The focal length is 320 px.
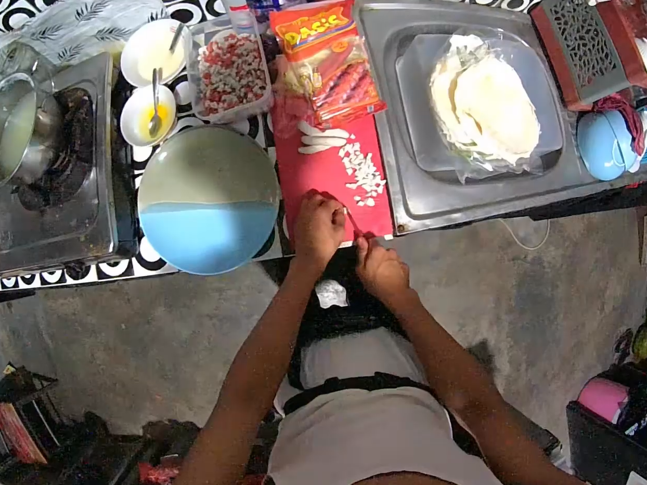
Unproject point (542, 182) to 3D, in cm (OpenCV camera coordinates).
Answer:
(49.2, -12.3, 58.3)

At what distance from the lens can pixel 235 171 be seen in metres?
0.512

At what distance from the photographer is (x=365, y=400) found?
1.230ft

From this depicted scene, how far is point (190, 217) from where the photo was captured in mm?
522

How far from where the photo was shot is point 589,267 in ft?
4.802

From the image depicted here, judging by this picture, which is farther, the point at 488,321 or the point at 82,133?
the point at 488,321

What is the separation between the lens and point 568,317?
1.422 meters

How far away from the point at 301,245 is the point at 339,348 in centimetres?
16.6

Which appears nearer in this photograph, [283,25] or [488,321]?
[283,25]

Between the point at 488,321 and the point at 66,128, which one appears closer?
the point at 66,128

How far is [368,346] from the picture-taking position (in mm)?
459

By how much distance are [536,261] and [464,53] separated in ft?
4.482

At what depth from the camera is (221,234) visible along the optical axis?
527 millimetres

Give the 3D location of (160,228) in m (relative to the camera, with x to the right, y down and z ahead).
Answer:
(-0.293, -0.021, 0.524)

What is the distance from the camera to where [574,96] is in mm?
525

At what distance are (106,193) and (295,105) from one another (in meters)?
0.358

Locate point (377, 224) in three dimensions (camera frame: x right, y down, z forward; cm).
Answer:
(9.5, -3.1, 56.3)

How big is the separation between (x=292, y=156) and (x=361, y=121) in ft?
0.461

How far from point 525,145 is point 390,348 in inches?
17.78

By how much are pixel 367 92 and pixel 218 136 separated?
10.72 inches

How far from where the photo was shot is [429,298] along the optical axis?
1315mm
